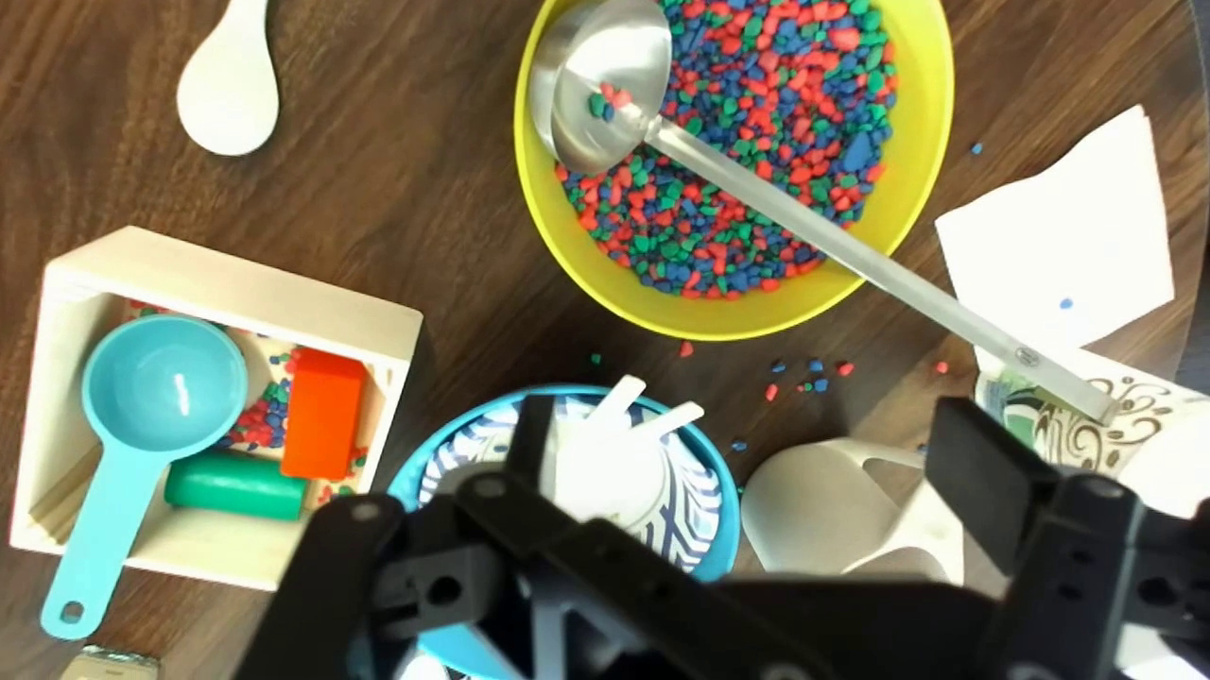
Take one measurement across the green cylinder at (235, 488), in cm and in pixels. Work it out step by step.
Physical size ≈ 2.8 cm
Endpoints: (232, 512), (240, 454)
Size in pixels = √((240 − 232)² + (512 − 454)²) = 59 px
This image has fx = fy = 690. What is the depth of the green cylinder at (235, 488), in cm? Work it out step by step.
Depth = focal length × physical size / size in pixels = 690 × 2.8 / 59 = 32.7 cm
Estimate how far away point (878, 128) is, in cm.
29.9
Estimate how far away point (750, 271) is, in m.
0.313
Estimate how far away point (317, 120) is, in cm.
30.3
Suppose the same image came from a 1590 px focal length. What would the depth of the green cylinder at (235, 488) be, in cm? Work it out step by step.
Depth = focal length × physical size / size in pixels = 1590 × 2.8 / 59 = 75.5 cm
